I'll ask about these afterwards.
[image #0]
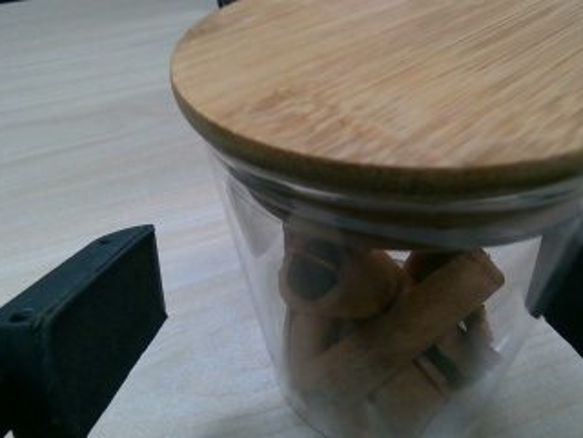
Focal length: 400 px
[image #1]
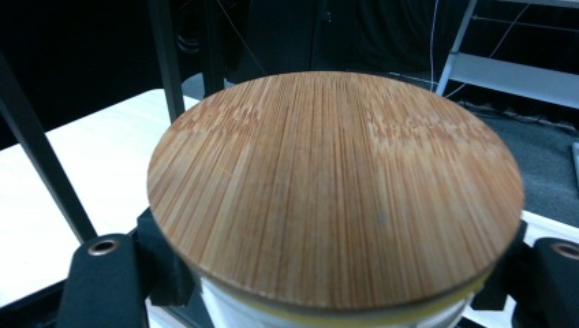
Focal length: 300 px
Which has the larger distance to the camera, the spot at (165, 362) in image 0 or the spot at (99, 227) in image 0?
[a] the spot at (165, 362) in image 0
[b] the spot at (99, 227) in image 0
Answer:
[b]
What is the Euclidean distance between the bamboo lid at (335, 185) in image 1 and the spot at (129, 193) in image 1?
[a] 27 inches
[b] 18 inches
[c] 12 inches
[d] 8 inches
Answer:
[c]
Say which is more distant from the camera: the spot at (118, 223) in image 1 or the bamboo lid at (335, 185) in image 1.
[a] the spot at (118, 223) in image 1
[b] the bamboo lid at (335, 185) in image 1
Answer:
[a]
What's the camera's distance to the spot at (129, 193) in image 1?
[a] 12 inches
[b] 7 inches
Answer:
[a]
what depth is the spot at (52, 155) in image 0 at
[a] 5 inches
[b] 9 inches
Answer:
[b]
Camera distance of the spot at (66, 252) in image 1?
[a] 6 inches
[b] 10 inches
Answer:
[b]
